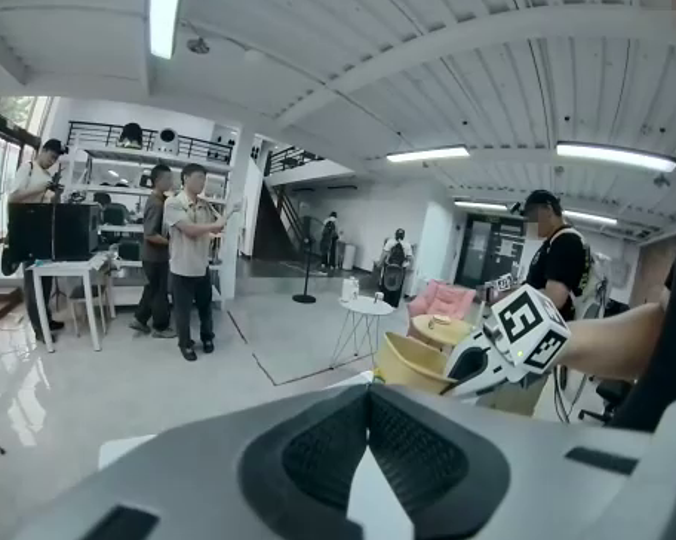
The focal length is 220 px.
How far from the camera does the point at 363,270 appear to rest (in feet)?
17.64

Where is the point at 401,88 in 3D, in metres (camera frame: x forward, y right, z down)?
(1.890, 0.597, -1.882)

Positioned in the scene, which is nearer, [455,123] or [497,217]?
[455,123]

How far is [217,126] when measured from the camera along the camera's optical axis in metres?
7.22

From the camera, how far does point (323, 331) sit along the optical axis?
2.77m

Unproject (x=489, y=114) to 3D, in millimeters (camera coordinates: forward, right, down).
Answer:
(1831, 1595, -1719)

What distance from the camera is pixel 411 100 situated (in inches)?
80.35

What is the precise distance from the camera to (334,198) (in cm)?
574.0

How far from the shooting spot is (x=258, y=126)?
2.98m

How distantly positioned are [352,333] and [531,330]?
266.0 cm

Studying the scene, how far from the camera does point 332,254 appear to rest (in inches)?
214.74

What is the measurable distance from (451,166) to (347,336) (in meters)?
3.41

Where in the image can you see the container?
(408, 361)

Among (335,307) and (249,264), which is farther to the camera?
(249,264)

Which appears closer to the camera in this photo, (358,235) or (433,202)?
(433,202)

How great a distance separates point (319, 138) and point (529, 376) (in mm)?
4193

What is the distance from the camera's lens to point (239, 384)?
1588mm

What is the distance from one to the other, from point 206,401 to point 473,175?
16.396 ft
